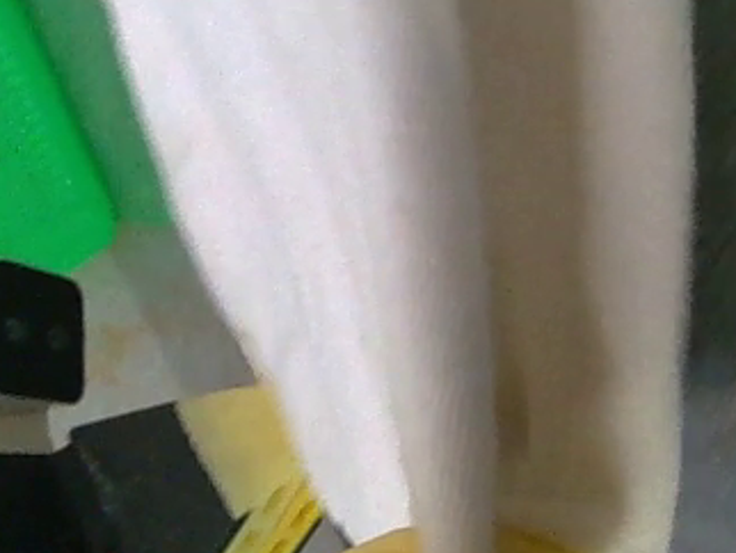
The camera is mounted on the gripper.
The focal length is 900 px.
How far does the spot at (611, 199) lie from the point of view of this shot?
A: 0.05 m B: 0.39 m C: 0.10 m D: 0.19 m
Answer:
C
Estimate the camera's range to the spot at (62, 387).
A: 0.14 m B: 0.28 m
Answer:
B
Need depth of the spot at (620, 1) from the camera.
A: 0.05 m B: 0.09 m
Answer:
B
Who's farther from the camera here, the spot at (725, 357) or the spot at (126, 318)?
A: the spot at (725, 357) B: the spot at (126, 318)
Answer:
B
The spot at (424, 348) is how far from the camera?
A: 0.16 m B: 0.08 m C: 0.05 m
Answer:
B
